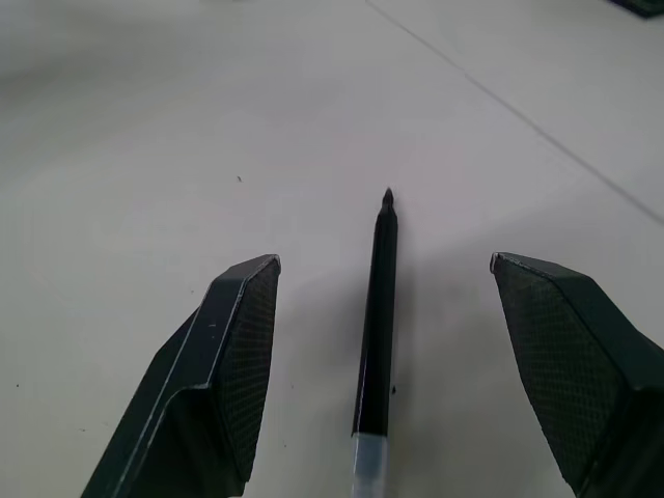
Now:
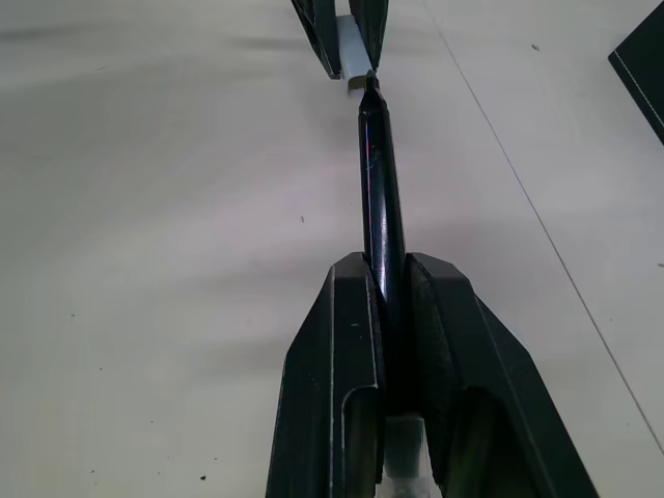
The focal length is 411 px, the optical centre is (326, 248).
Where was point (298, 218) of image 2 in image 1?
[235, 174]
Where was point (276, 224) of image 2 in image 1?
[212, 186]
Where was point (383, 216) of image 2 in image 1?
moved
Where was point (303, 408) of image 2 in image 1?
on the gripper
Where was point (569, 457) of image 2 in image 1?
on the gripper
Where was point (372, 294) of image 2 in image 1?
on the gripper
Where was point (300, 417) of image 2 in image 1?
on the gripper
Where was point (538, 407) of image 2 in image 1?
on the gripper
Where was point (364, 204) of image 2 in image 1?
moved
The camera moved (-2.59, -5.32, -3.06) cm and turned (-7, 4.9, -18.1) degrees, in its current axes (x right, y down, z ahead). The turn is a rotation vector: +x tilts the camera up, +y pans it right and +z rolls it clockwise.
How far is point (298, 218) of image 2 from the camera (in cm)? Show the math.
In image 1: (235, 174)
Lens distortion: small
With the camera's turn undone = (235, 174) rotated by (7, -4.9, 18.1) degrees = (232, 87)
Shift in y = 87 - 218 = -131 px
Pixels from centre = 87 - 248 = -161 px
Depth = (focal length * move down - pixels from centre * move ahead) / shift = (411 * (-5.32) - (-161) * (-3.06)) / (-131) = (-2186.52 - 492.66) / (-131) = -2679.18 / (-131) = 20.5 cm
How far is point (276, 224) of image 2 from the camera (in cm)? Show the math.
In image 1: (212, 186)
Lens distortion: small
With the camera's turn undone = (212, 186) rotated by (7, -4.9, 18.1) degrees = (204, 91)
Shift in y = 91 - 224 = -133 px
Pixels from centre = 91 - 248 = -157 px
Depth = (focal length * move down - pixels from centre * move ahead) / shift = (411 * (-5.32) - (-157) * (-3.06)) / (-133) = (-2186.52 - 480.42) / (-133) = -2666.94 / (-133) = 20.1 cm
